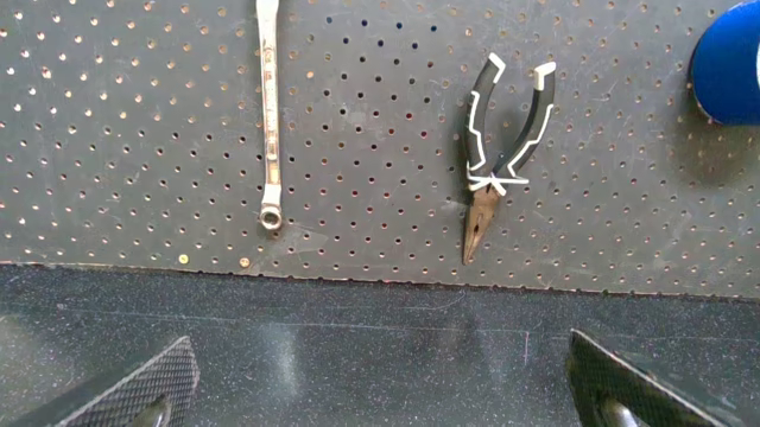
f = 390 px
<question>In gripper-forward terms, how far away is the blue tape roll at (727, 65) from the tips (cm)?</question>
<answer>about 23.1 cm</answer>
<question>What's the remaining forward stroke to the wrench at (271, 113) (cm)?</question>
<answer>about 21.5 cm</answer>
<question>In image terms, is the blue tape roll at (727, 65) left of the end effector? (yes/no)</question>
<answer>no</answer>
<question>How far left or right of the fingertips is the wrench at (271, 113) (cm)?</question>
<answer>left: 9.0 cm</answer>
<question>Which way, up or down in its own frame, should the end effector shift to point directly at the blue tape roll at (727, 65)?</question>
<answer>up</answer>
